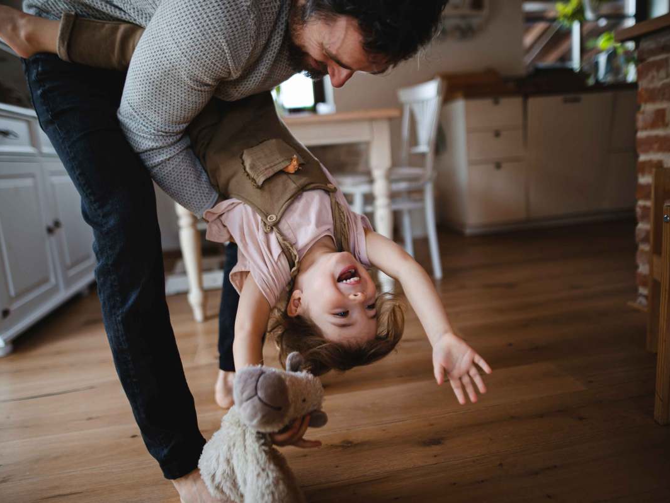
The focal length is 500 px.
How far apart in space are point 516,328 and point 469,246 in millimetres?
1425

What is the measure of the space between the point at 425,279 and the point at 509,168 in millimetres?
2684

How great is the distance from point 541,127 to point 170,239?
271cm

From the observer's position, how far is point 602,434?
102cm

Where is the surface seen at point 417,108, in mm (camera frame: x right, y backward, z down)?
(449, -2678, -776)

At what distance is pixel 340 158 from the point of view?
305 cm

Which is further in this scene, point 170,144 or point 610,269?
point 610,269

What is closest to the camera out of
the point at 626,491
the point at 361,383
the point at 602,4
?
the point at 626,491

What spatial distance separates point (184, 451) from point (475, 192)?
112 inches

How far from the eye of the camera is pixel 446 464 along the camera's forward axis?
967 millimetres

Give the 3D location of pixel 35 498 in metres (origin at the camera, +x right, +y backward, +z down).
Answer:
(-0.58, -0.97, 0.48)

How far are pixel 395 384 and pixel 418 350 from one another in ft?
0.81

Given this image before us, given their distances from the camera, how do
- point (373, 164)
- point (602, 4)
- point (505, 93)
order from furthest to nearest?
1. point (602, 4)
2. point (505, 93)
3. point (373, 164)

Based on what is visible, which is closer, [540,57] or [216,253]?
[216,253]

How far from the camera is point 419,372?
1.40 metres

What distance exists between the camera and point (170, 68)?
75 centimetres

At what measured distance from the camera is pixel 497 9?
3674mm

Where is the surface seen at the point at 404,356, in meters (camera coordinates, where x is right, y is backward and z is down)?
(0.21, -1.52, 0.32)

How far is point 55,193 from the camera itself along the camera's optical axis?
2.29m

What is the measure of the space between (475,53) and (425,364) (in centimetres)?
298

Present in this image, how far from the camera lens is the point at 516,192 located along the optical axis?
336 centimetres

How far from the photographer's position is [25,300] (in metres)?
1.90

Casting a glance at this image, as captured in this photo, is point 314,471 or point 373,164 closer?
point 314,471
